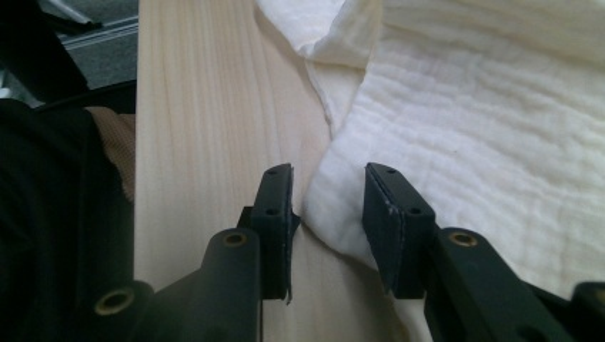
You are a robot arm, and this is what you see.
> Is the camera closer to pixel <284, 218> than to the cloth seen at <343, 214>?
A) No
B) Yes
B
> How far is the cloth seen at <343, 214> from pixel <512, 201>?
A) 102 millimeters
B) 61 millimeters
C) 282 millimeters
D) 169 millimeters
B
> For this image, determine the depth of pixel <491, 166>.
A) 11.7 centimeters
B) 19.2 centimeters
A
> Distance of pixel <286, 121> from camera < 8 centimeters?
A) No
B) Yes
A
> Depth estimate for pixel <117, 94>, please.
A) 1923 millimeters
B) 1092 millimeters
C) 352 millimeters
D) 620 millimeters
C
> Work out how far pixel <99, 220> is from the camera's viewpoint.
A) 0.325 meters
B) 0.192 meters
B
